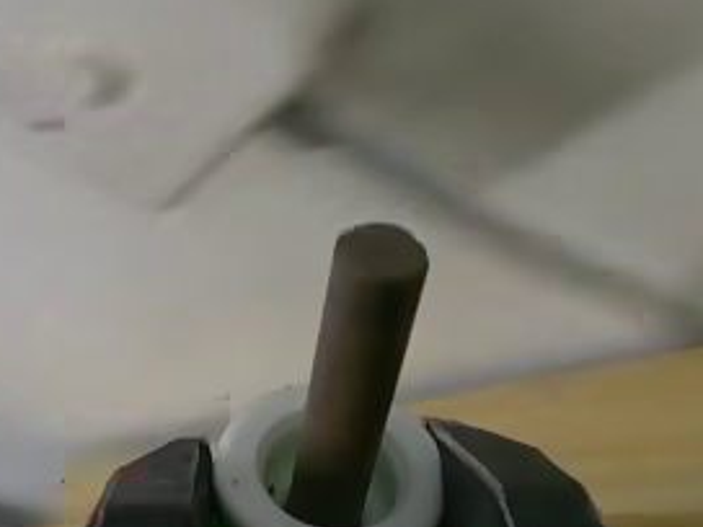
- the spot at (427, 453) depth value: 9.2 cm.
- the spot at (399, 267) z distance from camera: 7.8 cm.
- sensor-to-spot at (626, 339) distance: 38.9 cm.
